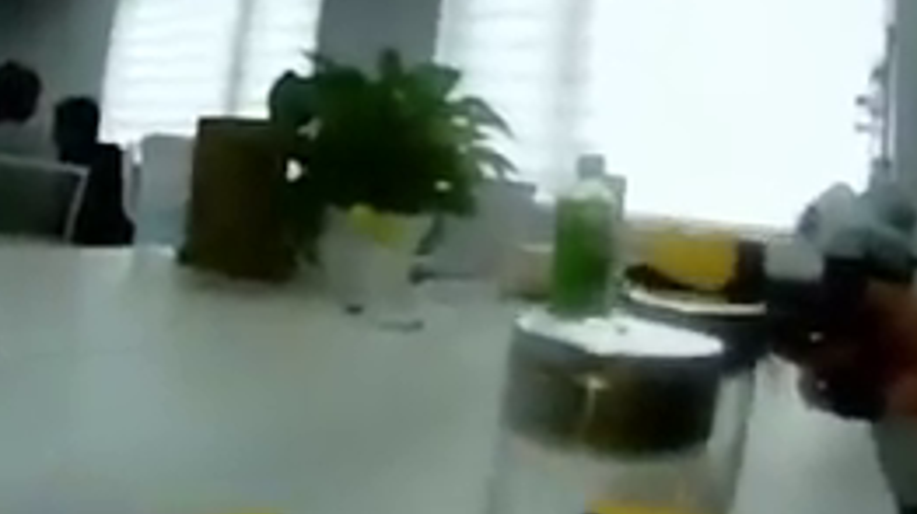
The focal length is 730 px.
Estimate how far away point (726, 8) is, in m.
2.417
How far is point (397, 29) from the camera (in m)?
3.022
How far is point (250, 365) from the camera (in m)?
0.583
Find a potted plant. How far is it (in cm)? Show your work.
Pixel: (390, 145)
Edge pixels: (291, 229), (457, 75)
Size in pixels = sqrt((457 - 291)^2 + (229 - 75)^2) = 226 px
True size: about 34.1 cm
Depth = focal length * true size / size in pixels = 730 * 34.1 / 226 = 110.1 cm
